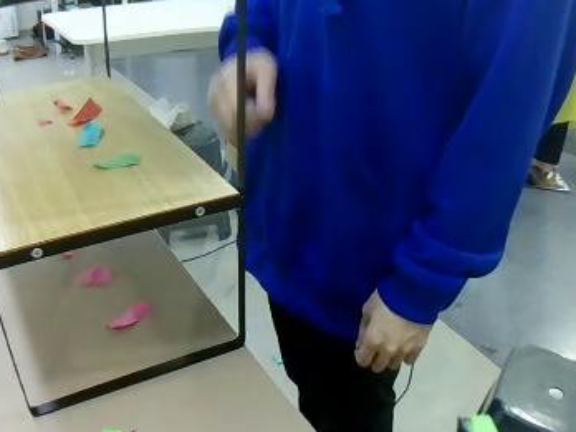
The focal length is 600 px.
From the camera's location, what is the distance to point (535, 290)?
6.706ft

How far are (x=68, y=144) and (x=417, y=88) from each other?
33.9 cm

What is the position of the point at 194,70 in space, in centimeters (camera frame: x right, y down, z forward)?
(-46.7, -74.0, 294.0)

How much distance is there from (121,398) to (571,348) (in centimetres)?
167.6

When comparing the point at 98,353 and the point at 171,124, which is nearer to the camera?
the point at 98,353

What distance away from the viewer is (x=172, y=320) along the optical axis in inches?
23.08

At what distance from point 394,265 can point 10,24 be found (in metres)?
5.769

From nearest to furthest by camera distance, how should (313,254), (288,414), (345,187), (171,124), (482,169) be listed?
(288,414), (482,169), (345,187), (313,254), (171,124)

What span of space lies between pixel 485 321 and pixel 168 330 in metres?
1.535

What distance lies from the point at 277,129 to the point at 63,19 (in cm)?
171.6

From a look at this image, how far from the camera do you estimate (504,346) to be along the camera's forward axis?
1.764m

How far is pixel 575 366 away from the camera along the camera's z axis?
1181 millimetres

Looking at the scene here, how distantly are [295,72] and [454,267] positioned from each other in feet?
0.854

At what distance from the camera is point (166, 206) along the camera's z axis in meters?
0.455

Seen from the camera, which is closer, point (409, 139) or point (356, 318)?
point (409, 139)

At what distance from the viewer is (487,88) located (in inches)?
19.86

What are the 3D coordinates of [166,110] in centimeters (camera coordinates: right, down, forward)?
(-47.0, -41.7, 227.3)

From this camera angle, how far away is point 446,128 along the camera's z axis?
55.9 cm

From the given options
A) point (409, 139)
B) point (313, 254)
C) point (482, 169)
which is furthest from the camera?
point (313, 254)

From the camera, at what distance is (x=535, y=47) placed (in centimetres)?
47.2

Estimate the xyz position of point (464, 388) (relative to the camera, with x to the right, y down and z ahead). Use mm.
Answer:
(509, 487, 1613)

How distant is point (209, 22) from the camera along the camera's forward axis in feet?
6.471

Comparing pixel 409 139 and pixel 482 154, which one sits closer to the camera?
pixel 482 154
